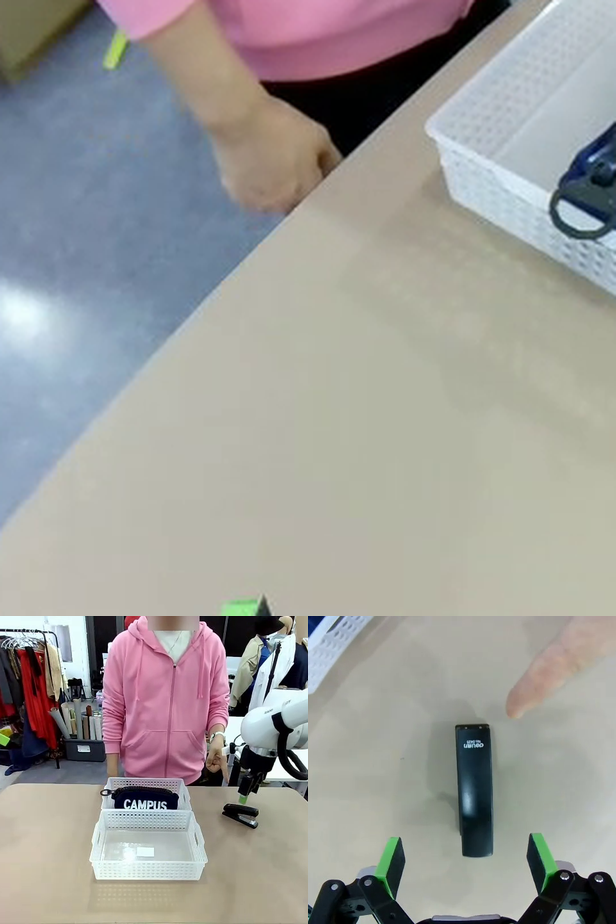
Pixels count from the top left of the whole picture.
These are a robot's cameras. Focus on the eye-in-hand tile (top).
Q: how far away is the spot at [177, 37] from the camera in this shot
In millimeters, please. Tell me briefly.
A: It's roughly 595 millimetres from the lens.
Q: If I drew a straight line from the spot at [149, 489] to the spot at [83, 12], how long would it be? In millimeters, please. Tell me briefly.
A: 2077 millimetres or so.
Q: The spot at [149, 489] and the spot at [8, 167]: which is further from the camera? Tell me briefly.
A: The spot at [8, 167], I'd say.
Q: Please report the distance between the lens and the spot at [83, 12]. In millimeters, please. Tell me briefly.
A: Looks like 2253 millimetres.
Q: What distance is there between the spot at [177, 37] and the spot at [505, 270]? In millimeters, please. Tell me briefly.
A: I'd say 296 millimetres.
